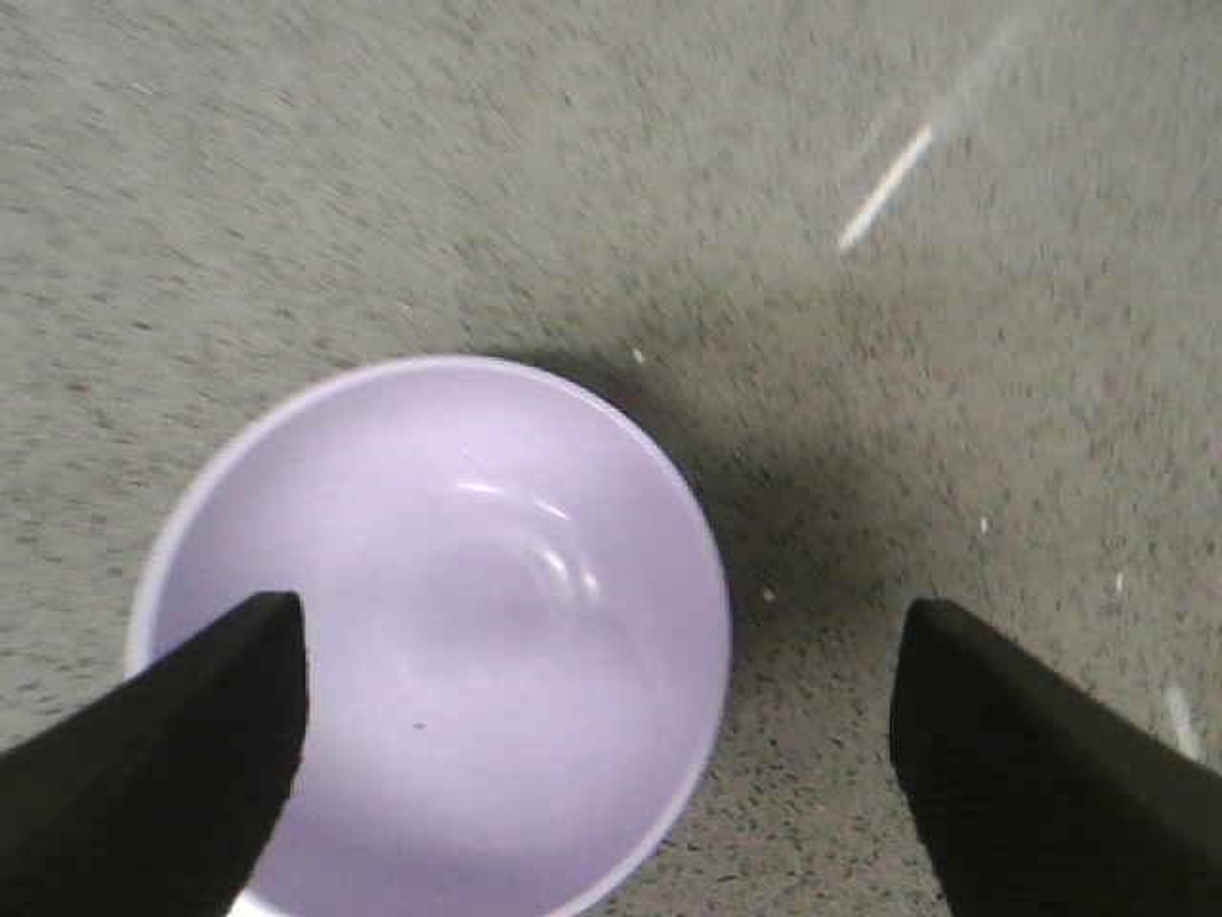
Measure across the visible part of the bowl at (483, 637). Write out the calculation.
True span: about 13.4 cm
Edge pixels: (128, 637), (728, 637)
Span in pixels = 728 - 128 = 600 px
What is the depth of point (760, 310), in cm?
31.0
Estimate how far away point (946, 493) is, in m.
0.304
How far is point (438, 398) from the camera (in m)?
0.239
